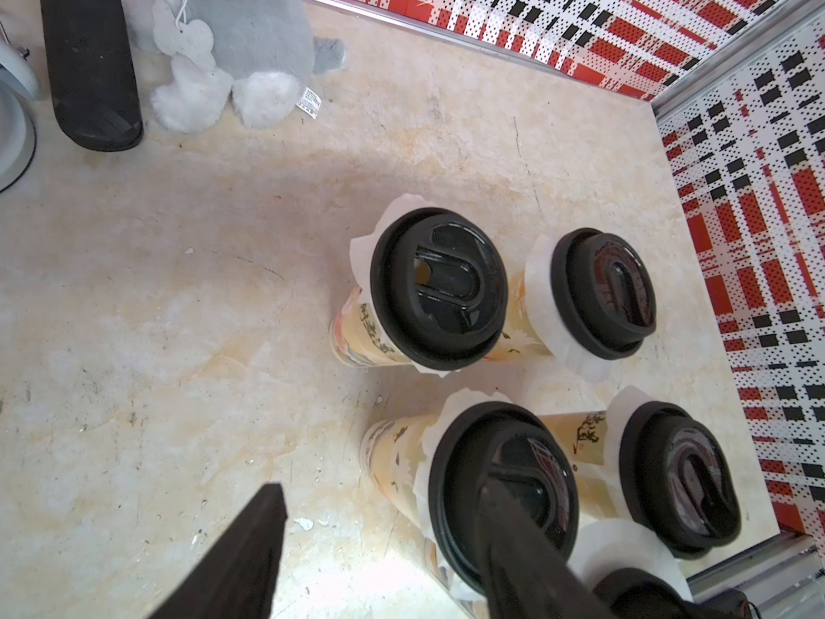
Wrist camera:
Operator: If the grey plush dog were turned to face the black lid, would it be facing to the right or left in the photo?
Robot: Right.
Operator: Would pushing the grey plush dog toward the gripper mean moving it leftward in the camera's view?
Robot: No.
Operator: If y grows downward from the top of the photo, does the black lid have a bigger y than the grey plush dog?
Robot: Yes.
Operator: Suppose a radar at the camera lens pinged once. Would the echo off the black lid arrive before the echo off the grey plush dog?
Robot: Yes.
